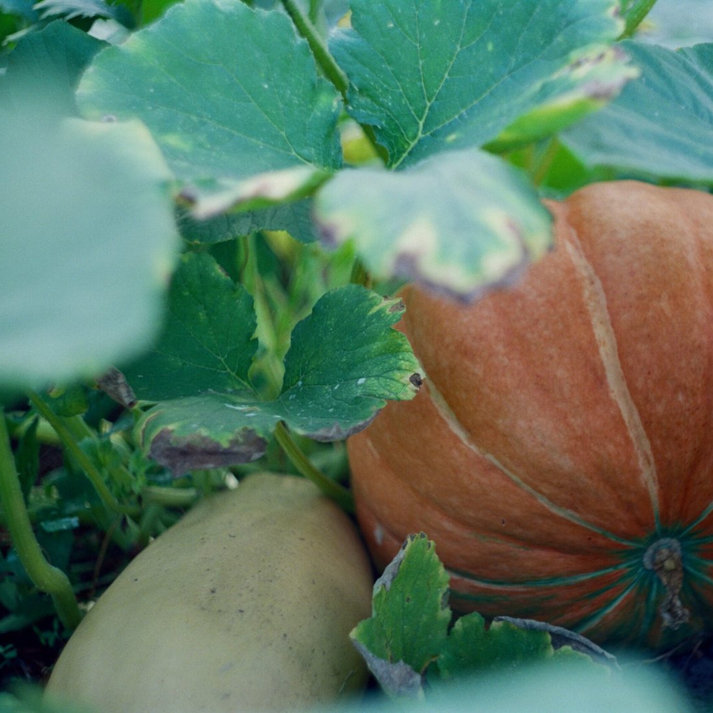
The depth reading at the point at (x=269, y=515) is 0.89 meters.
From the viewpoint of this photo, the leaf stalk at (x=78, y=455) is 0.86 meters away.
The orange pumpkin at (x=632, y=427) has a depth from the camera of 0.81 meters.
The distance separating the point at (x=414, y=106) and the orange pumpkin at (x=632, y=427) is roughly 0.23 meters.
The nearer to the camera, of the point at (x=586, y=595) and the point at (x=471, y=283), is the point at (x=471, y=283).
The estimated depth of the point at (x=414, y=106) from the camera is 0.76 meters.
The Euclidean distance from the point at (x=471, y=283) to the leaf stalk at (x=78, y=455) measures 0.40 meters.
